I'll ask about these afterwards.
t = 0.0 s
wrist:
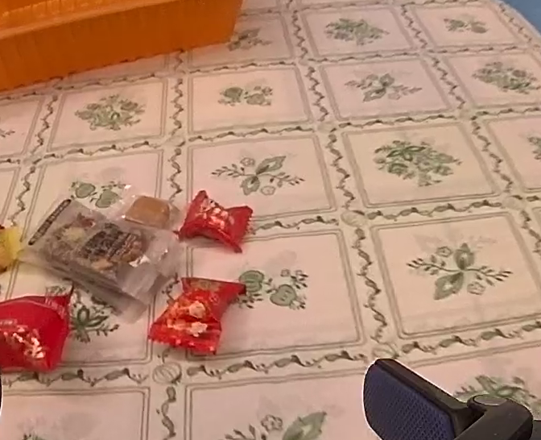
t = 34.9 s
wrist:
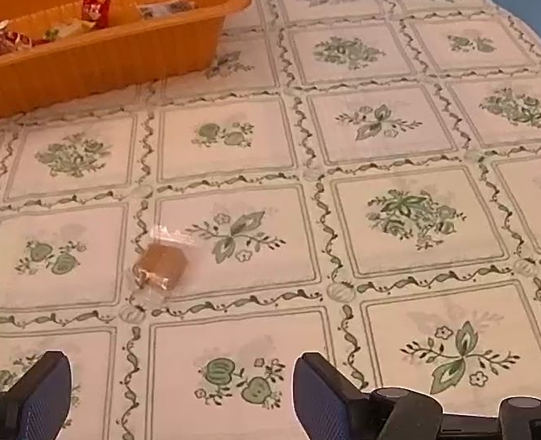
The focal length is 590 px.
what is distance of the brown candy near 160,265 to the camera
11.8 in
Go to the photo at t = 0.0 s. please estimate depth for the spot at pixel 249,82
17.5 in
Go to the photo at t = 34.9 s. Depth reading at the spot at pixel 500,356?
10.3 in
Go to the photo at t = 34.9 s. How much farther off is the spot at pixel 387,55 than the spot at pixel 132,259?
5.1 in
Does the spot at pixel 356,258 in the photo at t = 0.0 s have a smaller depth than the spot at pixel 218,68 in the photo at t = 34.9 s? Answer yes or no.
yes
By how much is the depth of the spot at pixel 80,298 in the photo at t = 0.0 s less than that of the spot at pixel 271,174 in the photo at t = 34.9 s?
1.9 in
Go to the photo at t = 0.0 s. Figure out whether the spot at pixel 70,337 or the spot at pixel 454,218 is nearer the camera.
the spot at pixel 70,337
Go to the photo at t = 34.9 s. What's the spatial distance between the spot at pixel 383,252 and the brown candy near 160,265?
4.5 in
